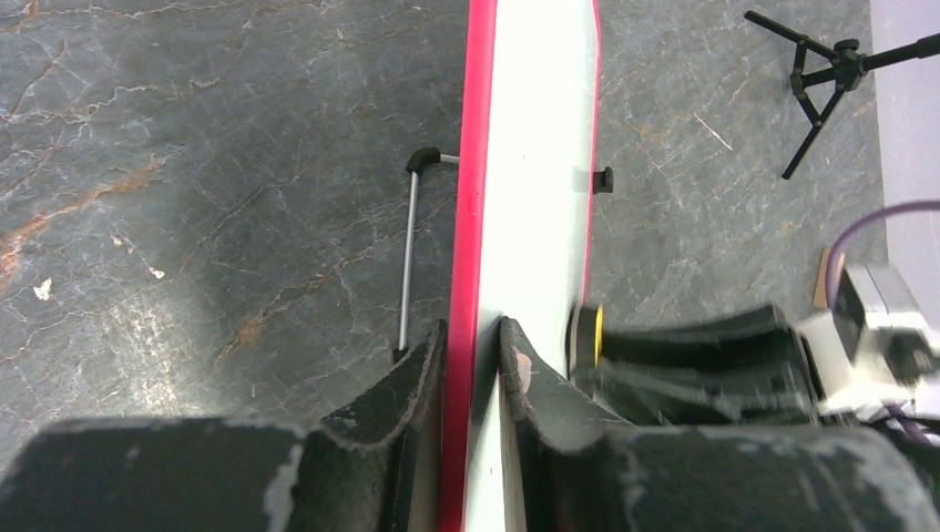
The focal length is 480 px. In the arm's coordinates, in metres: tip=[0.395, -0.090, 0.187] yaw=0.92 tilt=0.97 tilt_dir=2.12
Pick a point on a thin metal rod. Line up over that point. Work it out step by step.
Thin metal rod: pixel (412, 200)
Going straight down, the gripper lands at: (345, 295)
Offset right in the picture ≈ 0.044 m
Offset up in the picture ≈ 0.063 m
Picture right, in the arm's axes = (cos(yaw), sin(yaw)) = (cos(0.92), sin(0.92)) = (0.606, 0.796)
Picture up, in the arm's axes = (-sin(yaw), cos(yaw)) = (-0.796, 0.606)
Move = offset right * picture right + offset up * picture up = 0.044 * (0.606, 0.796) + 0.063 * (-0.796, 0.606) = (-0.023, 0.073) m
Goal = tip + move = (0.395, -0.090) + (-0.023, 0.073) = (0.372, -0.017) m
Distance to move = sqrt((-0.023)^2 + 0.073^2) = 0.077 m
Already lined up (within 0.02 m)? 0.077 >= 0.02, so no
